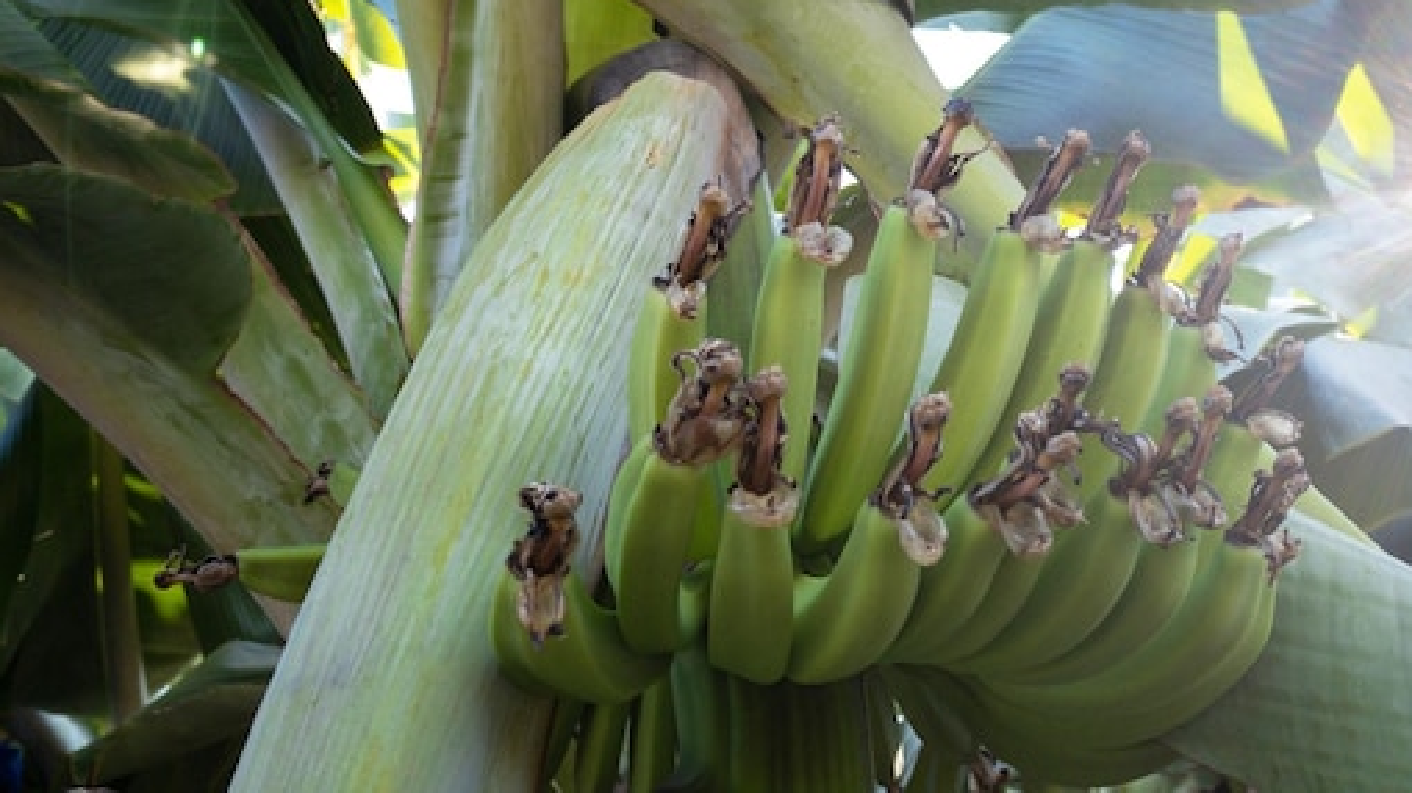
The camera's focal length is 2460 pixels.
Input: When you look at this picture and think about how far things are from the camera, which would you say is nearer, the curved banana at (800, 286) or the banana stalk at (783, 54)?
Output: The curved banana is closer.
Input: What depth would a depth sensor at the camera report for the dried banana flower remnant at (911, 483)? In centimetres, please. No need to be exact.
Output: Its depth is about 89 centimeters.
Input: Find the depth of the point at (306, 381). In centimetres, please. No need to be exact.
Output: I'd estimate 123 centimeters.
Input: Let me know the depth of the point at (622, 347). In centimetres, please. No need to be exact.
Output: I'd say 96 centimeters.
